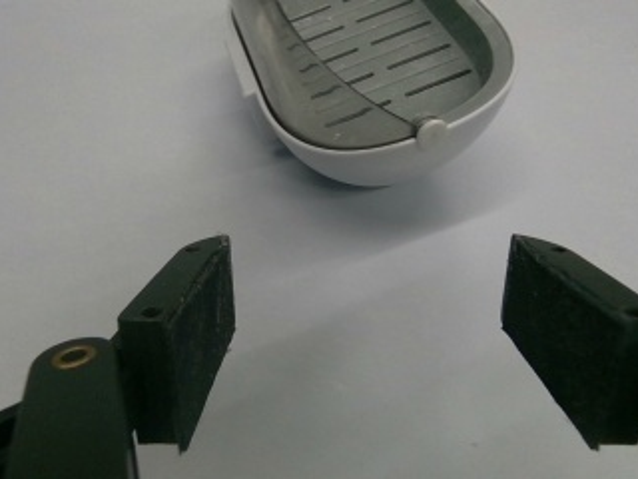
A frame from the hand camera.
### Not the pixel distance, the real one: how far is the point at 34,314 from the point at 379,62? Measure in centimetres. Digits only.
15.0

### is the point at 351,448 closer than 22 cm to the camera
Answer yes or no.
Yes.

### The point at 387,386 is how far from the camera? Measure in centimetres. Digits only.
13.3

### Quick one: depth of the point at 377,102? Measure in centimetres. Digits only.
15.6

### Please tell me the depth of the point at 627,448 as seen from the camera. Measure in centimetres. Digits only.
12.0

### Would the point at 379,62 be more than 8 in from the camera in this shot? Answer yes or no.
No.

